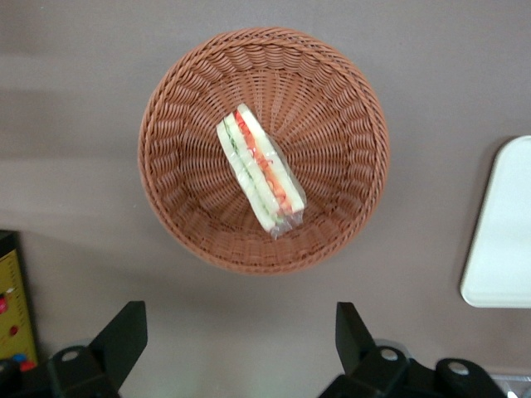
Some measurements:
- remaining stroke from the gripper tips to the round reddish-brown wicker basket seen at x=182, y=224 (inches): 10.0
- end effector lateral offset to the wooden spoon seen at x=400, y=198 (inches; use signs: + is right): wooden spoon not visible
